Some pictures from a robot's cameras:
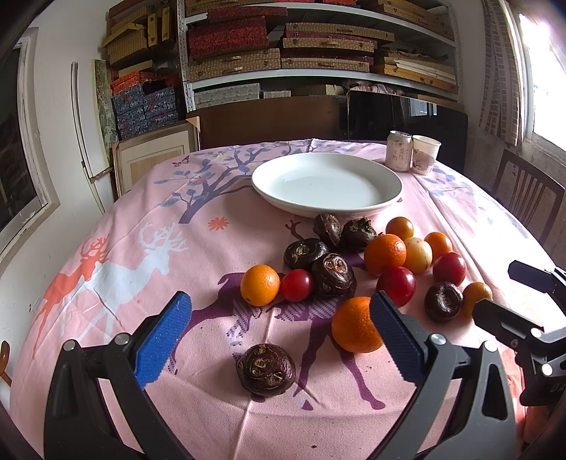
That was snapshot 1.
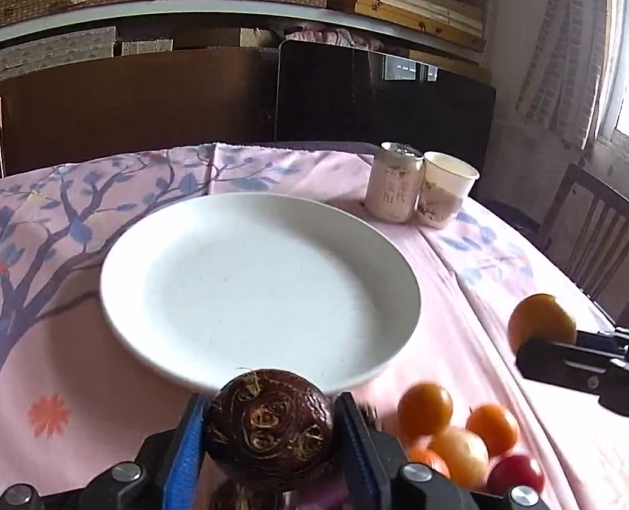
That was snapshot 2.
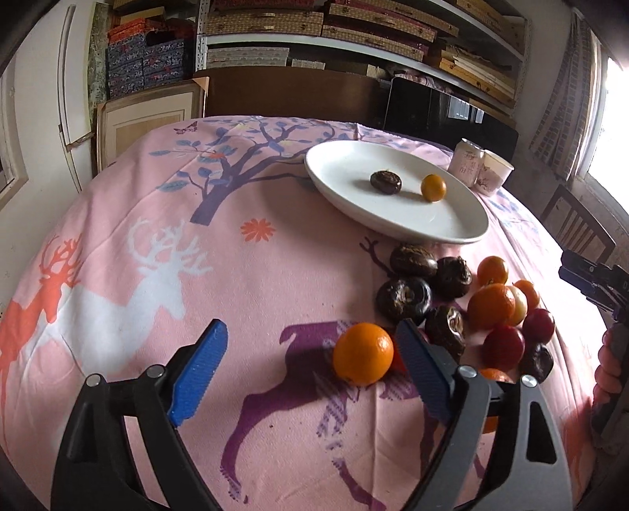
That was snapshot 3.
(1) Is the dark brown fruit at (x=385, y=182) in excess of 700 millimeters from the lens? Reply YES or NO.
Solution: NO
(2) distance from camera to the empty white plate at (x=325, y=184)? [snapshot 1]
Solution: 381 millimeters
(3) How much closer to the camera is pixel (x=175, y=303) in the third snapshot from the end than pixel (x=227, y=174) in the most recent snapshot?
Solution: 201 millimeters
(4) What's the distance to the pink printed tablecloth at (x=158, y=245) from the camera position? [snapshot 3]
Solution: 189 millimeters
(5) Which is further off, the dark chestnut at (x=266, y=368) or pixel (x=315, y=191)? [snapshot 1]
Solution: Pixel (x=315, y=191)
